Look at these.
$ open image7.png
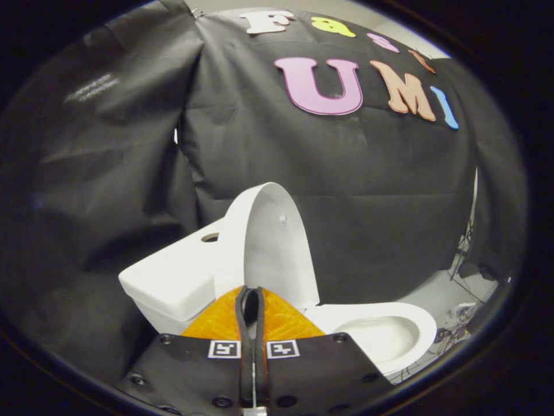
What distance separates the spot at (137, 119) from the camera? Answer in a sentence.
Its depth is about 313 mm.

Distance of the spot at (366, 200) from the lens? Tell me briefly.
Maybe 617 mm.

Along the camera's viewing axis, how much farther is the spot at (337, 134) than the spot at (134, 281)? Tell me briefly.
About 420 mm further away.

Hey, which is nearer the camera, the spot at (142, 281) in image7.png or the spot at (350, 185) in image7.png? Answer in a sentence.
The spot at (142, 281) in image7.png is nearer.

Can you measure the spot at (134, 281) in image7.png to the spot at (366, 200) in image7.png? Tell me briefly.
approx 677 mm

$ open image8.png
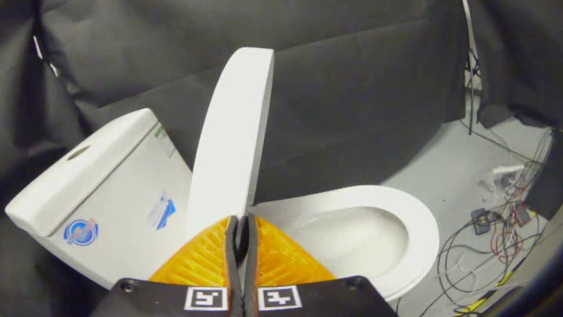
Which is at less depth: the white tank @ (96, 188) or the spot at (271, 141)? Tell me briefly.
The white tank @ (96, 188).

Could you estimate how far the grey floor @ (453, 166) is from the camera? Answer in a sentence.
The depth is 865 mm.

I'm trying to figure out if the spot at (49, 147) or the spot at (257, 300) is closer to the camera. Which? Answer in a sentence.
It looks like the spot at (257, 300) is nearer.

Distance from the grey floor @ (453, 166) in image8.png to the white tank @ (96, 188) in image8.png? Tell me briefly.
Around 1136 mm, point to point.

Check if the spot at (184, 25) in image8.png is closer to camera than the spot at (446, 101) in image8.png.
yes

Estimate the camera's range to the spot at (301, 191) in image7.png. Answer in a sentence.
The camera is 619 mm from the spot at (301, 191) in image7.png.

